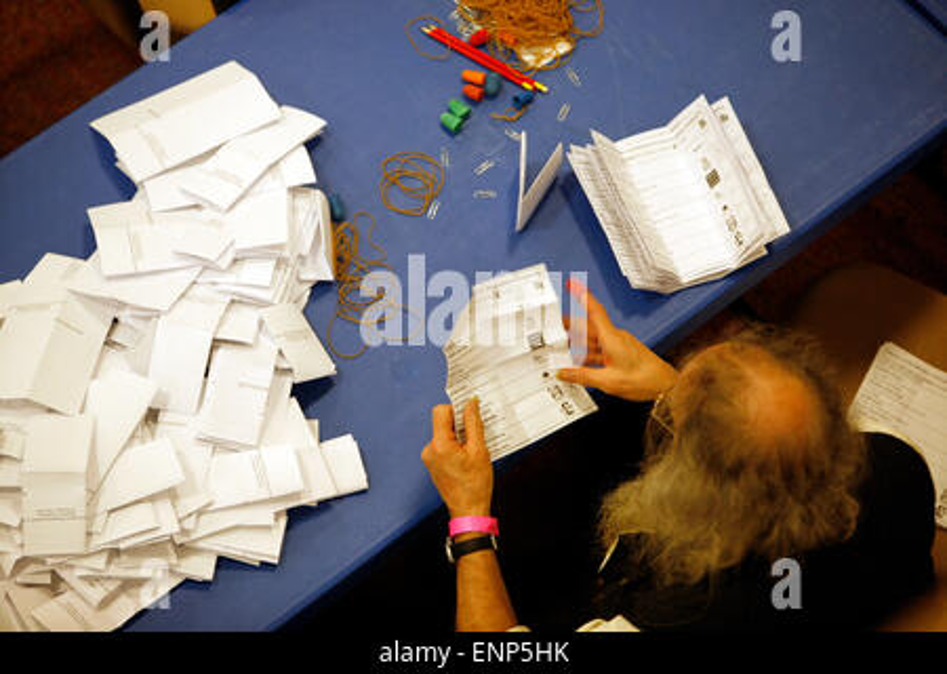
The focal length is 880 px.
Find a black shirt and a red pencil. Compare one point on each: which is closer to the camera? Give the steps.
Black shirt: at (821, 573), depth ~ 94.6 cm
Red pencil: at (482, 57), depth ~ 117.8 cm
Compare the depths: 94.6 < 117.8
Closer: black shirt
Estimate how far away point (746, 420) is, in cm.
84.8
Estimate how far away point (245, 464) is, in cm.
101.1
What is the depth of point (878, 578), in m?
0.96
